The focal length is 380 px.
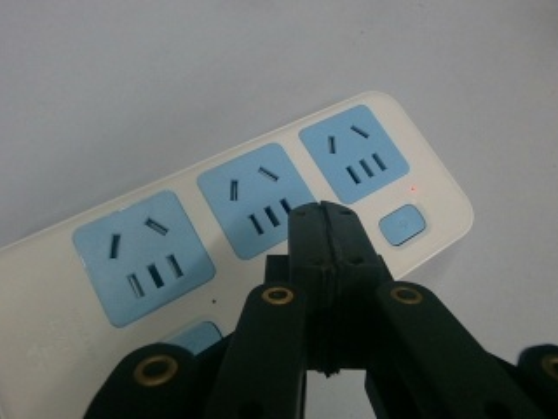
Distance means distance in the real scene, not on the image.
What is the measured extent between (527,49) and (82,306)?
0.891 feet

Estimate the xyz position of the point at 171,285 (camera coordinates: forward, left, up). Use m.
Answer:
(0.117, 0.033, -0.023)

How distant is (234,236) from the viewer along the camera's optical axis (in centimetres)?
12.6

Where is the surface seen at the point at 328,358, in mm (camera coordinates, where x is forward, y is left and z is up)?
(79, -10, -31)

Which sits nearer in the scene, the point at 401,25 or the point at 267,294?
the point at 267,294

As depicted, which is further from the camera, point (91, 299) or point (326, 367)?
point (91, 299)

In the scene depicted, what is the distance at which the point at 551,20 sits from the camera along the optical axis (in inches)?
9.52

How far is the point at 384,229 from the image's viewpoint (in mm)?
137

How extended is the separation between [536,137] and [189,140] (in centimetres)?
18.6

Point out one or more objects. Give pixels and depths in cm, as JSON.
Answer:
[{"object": "power strip", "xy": [176, 254], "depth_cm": 12.1}, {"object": "blue switch button", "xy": [401, 226], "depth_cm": 13.9}]

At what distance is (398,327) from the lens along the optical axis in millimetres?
62

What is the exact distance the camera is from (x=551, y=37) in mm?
236

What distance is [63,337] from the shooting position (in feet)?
0.354

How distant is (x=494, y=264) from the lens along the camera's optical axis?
6.86 inches

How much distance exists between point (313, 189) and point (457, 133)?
0.350ft

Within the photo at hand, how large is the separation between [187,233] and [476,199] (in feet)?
0.466

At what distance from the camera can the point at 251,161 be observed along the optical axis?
0.448 feet

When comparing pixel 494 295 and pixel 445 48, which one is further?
pixel 445 48
